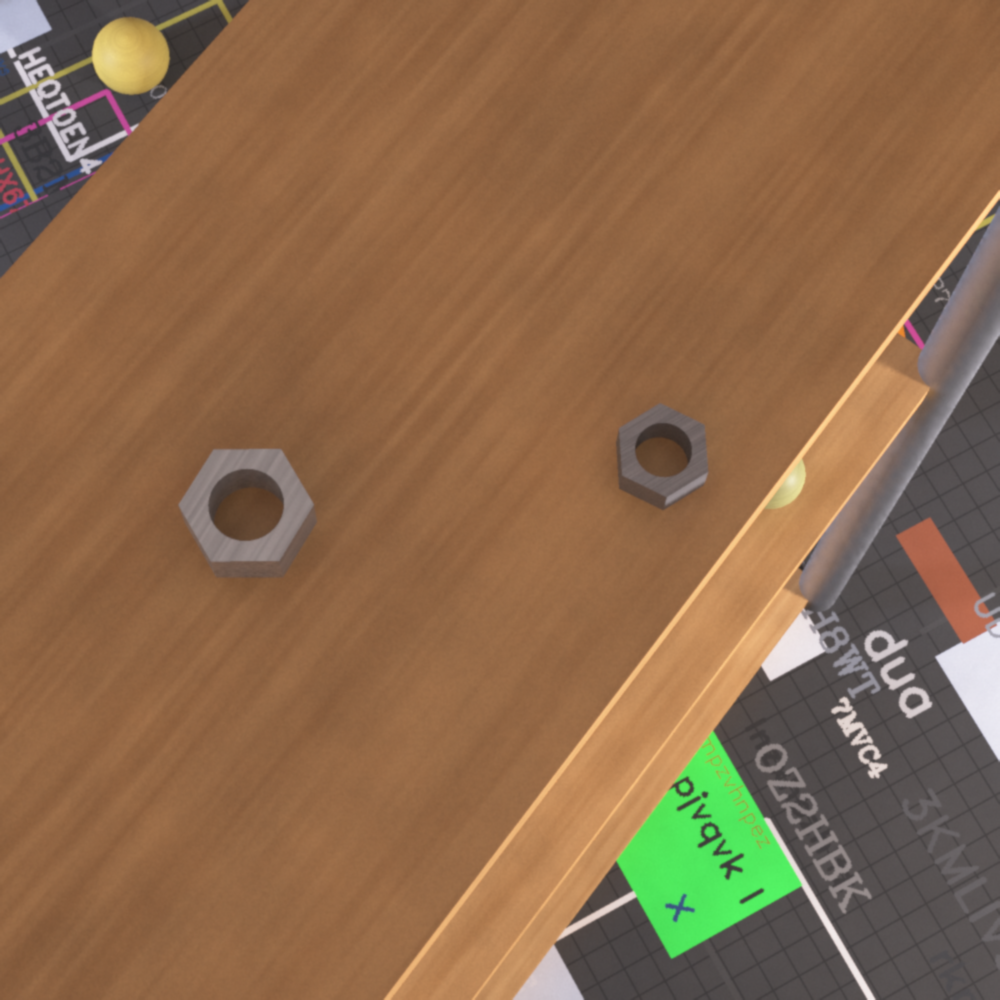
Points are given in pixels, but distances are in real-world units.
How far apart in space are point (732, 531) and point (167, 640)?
5.06 inches

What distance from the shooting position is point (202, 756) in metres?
0.51

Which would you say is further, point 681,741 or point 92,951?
point 681,741

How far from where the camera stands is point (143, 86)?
1228mm

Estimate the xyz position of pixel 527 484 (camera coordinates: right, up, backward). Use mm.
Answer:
(6, 4, -533)

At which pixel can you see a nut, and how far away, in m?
(232, 478), 0.522 m

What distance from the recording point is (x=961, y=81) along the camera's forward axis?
565 mm

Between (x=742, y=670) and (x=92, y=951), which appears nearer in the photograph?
(x=92, y=951)

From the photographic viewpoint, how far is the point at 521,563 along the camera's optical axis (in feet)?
1.73

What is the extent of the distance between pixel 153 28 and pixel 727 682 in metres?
0.45

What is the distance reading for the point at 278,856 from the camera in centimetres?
50.7

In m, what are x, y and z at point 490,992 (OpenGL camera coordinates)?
(-0.004, -0.230, -1.101)

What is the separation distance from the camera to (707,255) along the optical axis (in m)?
0.55

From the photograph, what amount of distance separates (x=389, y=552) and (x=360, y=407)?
3.5 cm

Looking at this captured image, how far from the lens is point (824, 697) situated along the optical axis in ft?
3.81

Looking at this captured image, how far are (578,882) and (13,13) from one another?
0.55 meters

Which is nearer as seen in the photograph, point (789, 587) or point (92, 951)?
point (92, 951)

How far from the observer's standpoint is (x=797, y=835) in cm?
114.0
